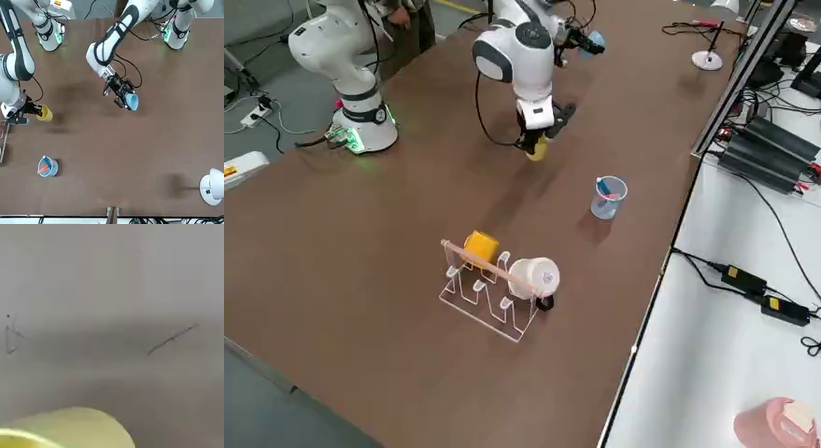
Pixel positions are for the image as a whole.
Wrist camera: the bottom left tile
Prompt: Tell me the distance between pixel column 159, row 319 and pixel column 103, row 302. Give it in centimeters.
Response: approximately 4.5 centimeters

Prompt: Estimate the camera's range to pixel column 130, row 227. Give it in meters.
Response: approximately 0.289 meters

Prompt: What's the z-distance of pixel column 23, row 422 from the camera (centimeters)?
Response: approximately 14.5 centimeters

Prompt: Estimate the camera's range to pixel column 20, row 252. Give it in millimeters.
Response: approximately 315 millimeters

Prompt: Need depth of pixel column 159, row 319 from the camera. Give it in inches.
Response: approximately 11.5 inches

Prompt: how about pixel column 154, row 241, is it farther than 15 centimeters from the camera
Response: yep

